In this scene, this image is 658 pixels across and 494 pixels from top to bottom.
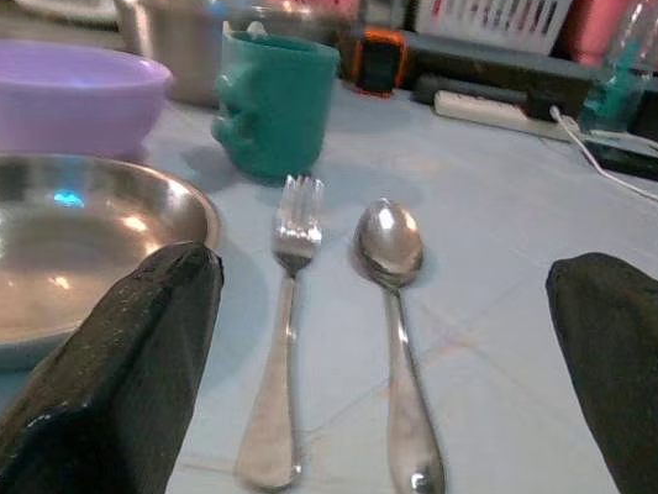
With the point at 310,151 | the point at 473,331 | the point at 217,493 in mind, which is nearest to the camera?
the point at 217,493

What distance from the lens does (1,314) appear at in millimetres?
206

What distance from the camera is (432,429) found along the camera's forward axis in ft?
0.630

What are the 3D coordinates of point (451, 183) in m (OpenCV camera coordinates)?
(0.106, -0.055, 0.436)

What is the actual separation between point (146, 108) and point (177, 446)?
0.277 metres

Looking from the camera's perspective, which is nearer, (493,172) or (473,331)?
(473,331)

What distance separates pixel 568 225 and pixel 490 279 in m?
0.139

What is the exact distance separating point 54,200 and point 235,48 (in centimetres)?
14.6

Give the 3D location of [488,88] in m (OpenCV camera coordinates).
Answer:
(0.220, -0.219, 0.693)

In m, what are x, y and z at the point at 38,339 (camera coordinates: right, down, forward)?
(-0.096, 0.030, 0.166)

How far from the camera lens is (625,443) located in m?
0.076

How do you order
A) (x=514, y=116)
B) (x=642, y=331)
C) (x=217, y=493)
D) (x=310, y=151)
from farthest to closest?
1. (x=514, y=116)
2. (x=310, y=151)
3. (x=217, y=493)
4. (x=642, y=331)

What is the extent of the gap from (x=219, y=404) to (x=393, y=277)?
0.411 ft

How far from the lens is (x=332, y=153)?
1.489 ft

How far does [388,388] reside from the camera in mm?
209

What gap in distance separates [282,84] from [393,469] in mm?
242

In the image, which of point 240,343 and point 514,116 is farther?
point 514,116

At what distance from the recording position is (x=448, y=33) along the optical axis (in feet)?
2.445

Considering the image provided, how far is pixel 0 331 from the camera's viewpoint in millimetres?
197

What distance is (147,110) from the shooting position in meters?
0.314

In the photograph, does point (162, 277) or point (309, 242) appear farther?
point (309, 242)

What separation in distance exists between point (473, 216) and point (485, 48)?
47.2cm

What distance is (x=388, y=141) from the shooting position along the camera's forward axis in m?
0.519
